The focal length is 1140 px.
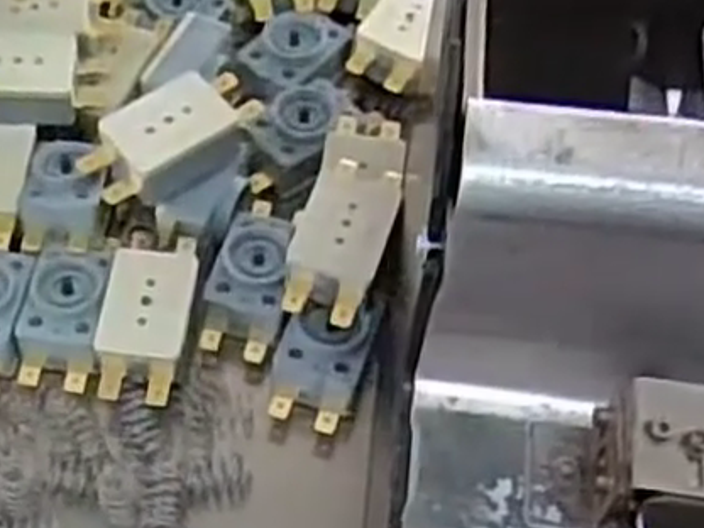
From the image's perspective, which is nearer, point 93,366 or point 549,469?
point 549,469

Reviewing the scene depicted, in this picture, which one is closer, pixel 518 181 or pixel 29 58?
pixel 518 181

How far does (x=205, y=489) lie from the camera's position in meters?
0.329

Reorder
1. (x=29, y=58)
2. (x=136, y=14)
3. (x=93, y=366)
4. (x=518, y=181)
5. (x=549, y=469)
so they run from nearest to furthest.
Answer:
(x=518, y=181)
(x=549, y=469)
(x=93, y=366)
(x=29, y=58)
(x=136, y=14)

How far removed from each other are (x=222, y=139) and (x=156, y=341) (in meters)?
0.067

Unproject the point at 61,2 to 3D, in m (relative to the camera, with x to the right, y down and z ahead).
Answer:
(-0.100, -0.090, 0.393)

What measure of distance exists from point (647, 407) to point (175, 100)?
0.611 feet

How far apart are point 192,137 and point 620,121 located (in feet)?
0.527

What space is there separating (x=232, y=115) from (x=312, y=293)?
63 mm

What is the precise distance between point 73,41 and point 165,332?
111 millimetres

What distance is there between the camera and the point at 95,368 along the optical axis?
34.3 centimetres

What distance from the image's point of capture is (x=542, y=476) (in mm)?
255

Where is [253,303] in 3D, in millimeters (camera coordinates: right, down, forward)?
(-31, 12, 356)

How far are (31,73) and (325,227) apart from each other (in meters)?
0.118

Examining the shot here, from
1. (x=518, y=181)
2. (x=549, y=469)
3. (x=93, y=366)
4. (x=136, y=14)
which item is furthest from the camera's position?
(x=136, y=14)

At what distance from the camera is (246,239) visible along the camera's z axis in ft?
1.206

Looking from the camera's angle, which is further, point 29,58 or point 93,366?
point 29,58

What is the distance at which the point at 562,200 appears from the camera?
0.221 metres

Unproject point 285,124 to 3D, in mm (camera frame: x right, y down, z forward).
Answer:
(-23, -47, 397)

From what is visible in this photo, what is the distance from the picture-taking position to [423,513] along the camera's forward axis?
24.8cm

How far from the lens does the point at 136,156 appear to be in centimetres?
35.0

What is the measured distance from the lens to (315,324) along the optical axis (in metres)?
0.344

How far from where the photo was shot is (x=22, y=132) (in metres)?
0.382
